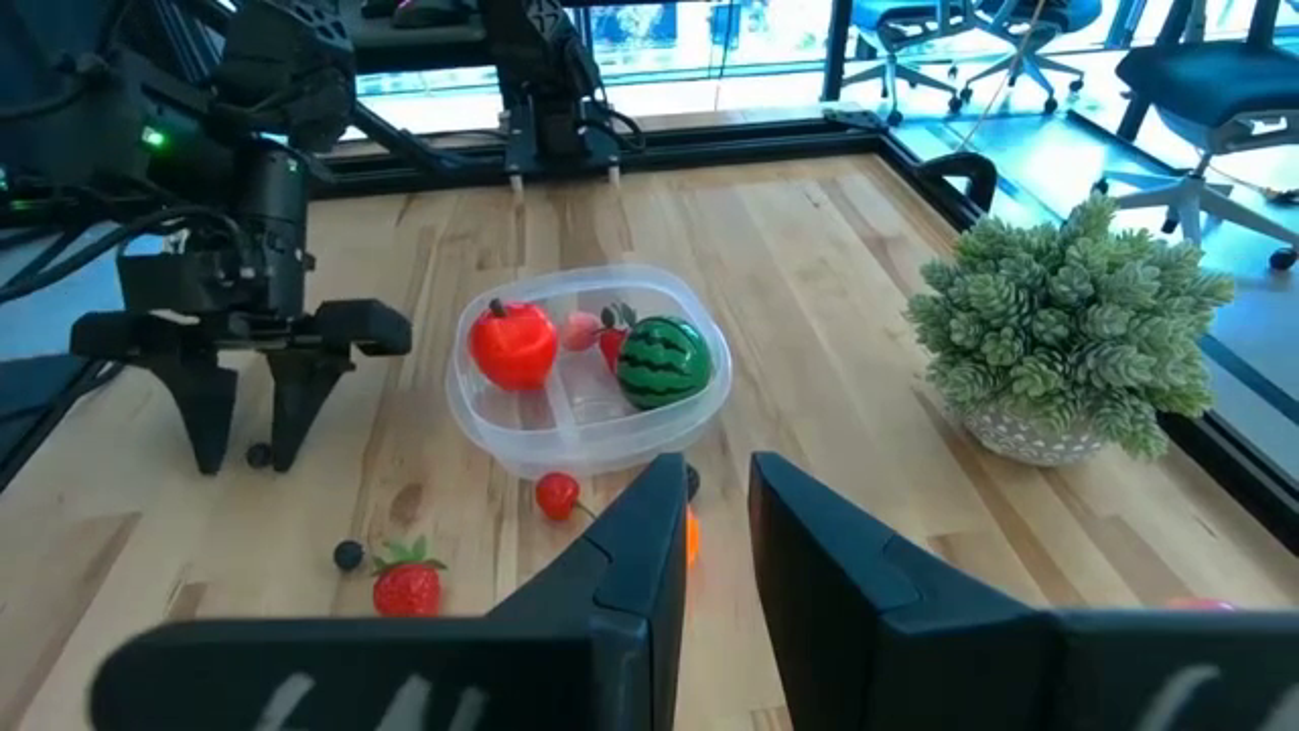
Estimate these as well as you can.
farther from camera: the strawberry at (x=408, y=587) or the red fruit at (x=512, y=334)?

red fruit

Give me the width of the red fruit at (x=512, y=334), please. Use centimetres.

5.6

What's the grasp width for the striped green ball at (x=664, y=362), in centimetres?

5.8

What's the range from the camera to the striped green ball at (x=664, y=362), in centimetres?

39.5

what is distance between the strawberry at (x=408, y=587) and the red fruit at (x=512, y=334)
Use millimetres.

170

